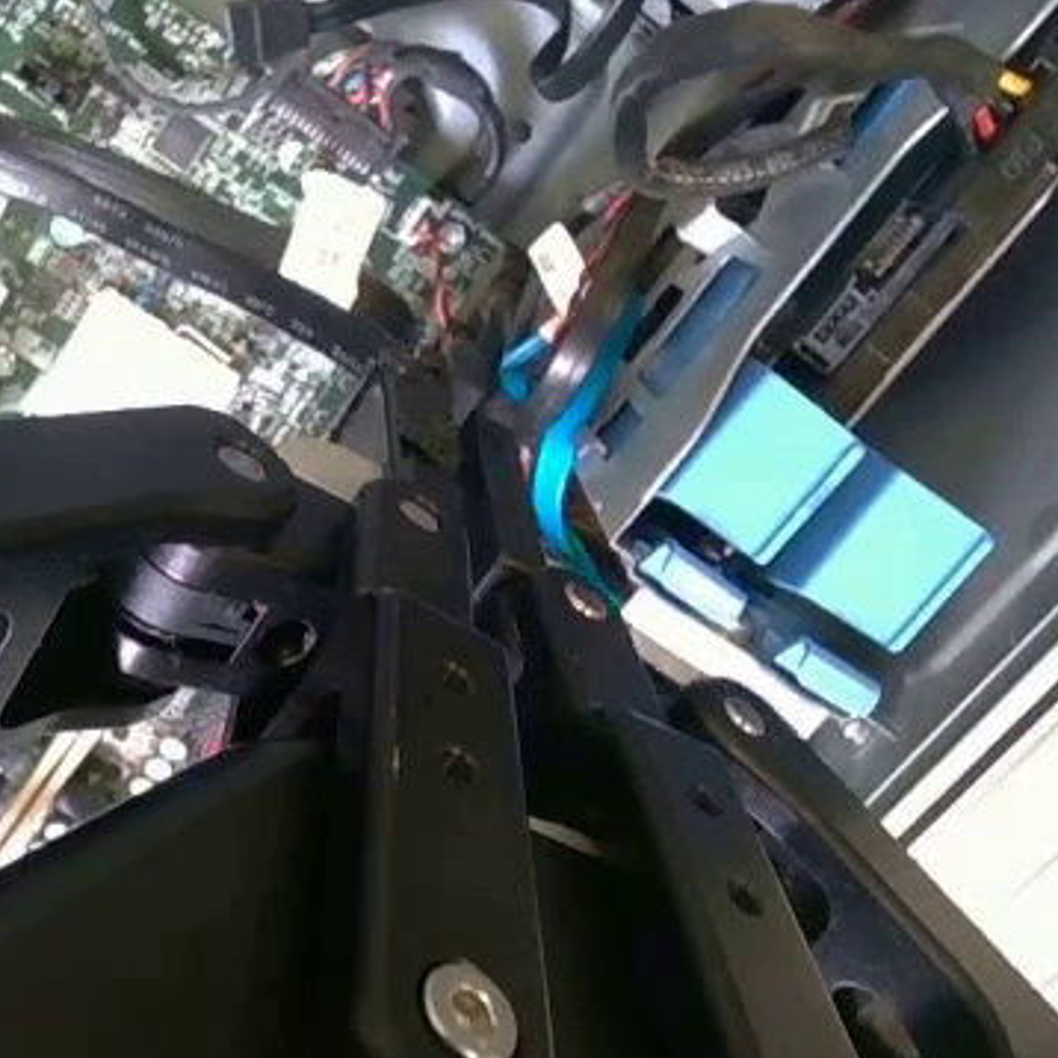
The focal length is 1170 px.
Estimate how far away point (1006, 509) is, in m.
0.223
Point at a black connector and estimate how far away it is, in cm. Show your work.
Position in the image: (273, 31)
Edge pixels: (232, 38), (314, 26)
Span in pixels = sqrt((314 - 232)**2 + (38 - 26)**2) = 83 px
Actual span ~ 1.9 cm
Distance = focal length * actual span / span in pixels = 1170 * 1.9 / 83 = 26.8 cm
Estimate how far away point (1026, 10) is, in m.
0.172
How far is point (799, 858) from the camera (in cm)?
10.4
